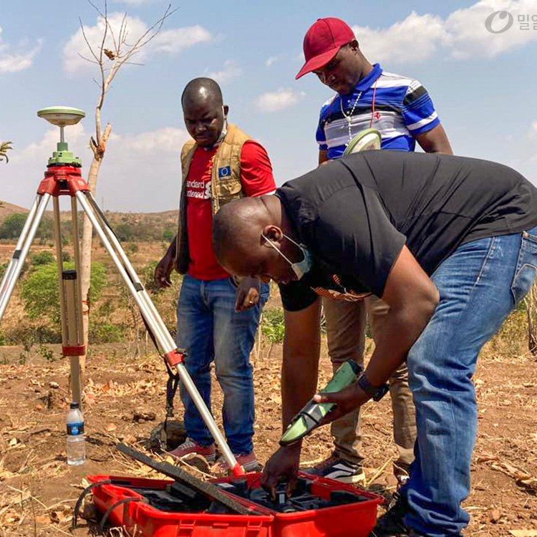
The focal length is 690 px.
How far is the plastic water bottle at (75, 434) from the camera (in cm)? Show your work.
Opposite edges: (76, 403), (75, 465)
True size ≈ 31.7 cm
Size in pixels = √((76 − 75)² + (465 − 403)²) = 62 px
Depth = focal length × true size ÷ size in pixels = 690 × 31.7 ÷ 62 = 352.8 cm
